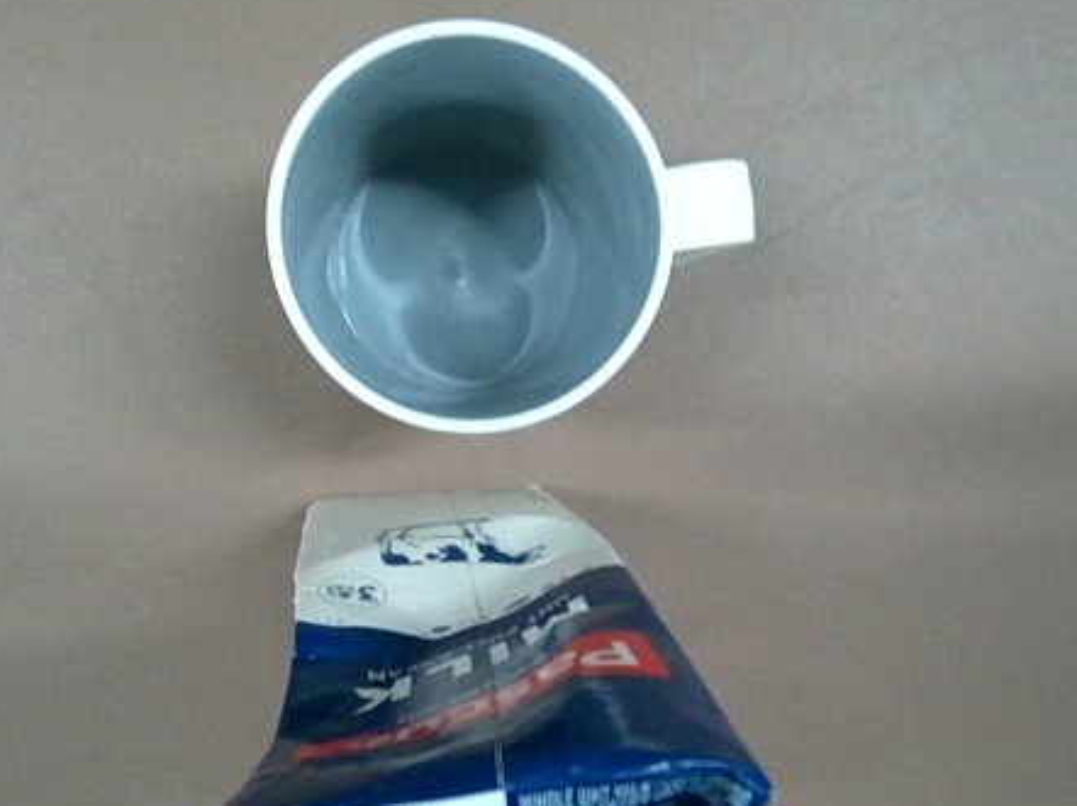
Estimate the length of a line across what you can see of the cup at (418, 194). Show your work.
True span ≈ 8.2 cm
Edges: (295, 113), (642, 342)
Apparent span = √((642 − 295)² + (342 − 113)²) = 416 px
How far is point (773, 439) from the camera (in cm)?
30.1
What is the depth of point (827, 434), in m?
0.303
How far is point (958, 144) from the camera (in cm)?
29.0
